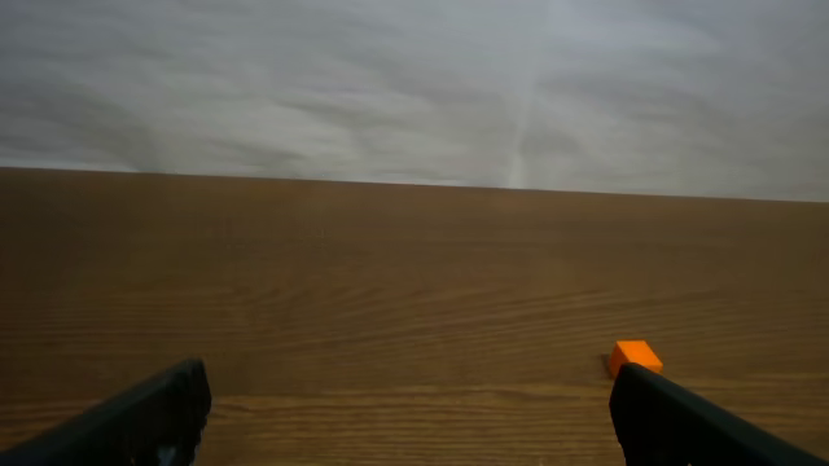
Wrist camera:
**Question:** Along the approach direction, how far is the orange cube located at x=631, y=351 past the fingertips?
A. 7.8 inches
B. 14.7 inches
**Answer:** A

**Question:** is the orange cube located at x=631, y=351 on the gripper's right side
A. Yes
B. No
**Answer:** A

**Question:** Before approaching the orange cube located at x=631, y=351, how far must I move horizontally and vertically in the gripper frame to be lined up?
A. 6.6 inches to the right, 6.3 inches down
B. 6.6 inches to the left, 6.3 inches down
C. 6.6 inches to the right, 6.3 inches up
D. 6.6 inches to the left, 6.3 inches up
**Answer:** A

